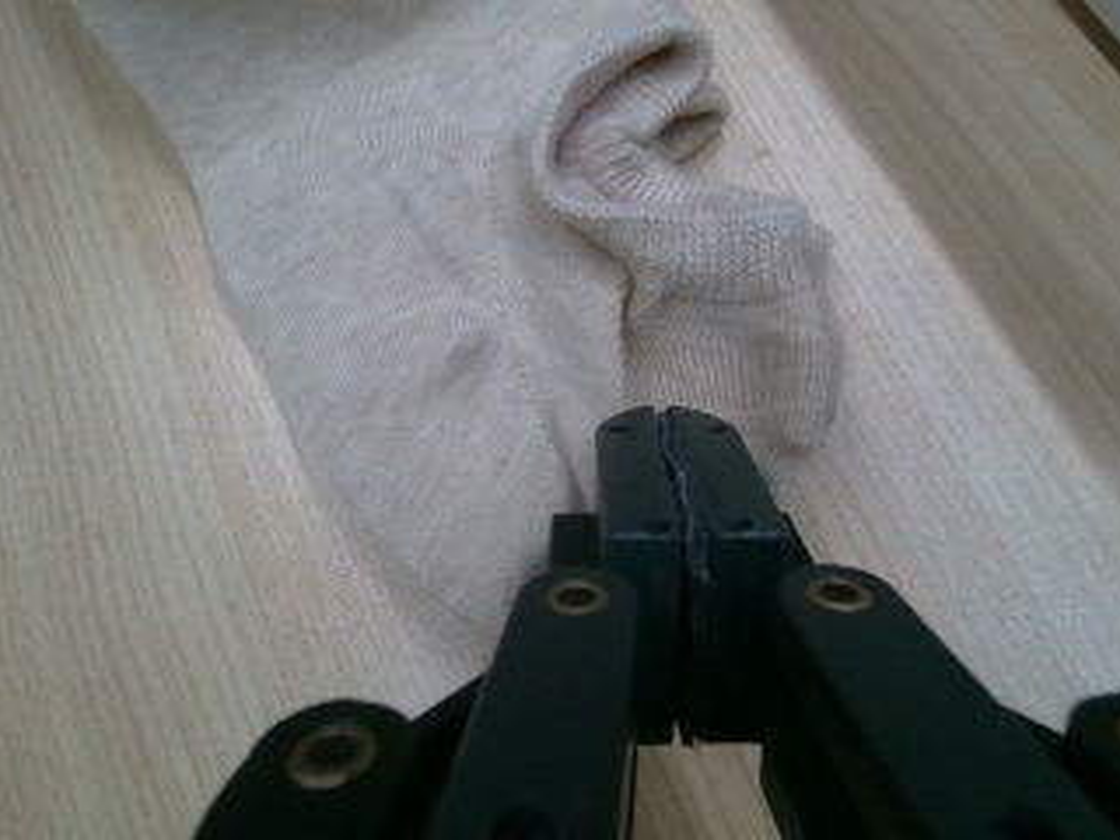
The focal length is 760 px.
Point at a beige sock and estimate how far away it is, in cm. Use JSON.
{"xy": [495, 281], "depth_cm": 12.0}
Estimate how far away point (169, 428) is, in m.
0.122
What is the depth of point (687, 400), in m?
0.106
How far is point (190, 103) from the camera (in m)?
0.139
